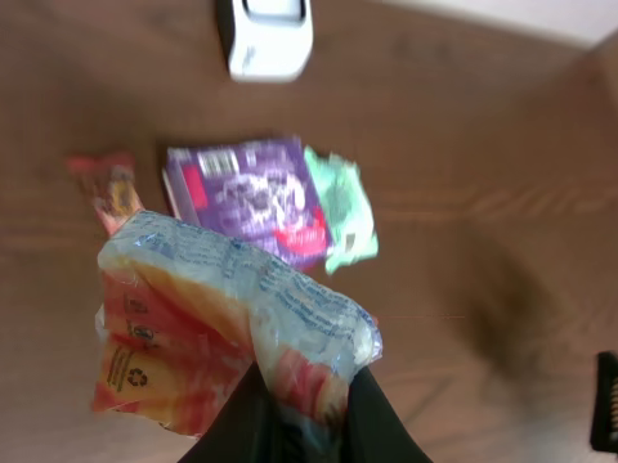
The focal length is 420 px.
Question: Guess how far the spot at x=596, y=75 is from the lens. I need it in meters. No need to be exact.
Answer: 0.83 meters from the camera.

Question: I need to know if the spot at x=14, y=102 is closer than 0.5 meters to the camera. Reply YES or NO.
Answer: YES

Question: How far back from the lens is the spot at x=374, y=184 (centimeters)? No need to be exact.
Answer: 50 centimeters, roughly.

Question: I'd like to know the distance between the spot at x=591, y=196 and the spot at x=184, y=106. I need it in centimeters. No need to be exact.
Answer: Close to 66 centimeters.

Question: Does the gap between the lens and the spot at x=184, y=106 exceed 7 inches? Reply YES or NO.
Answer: YES

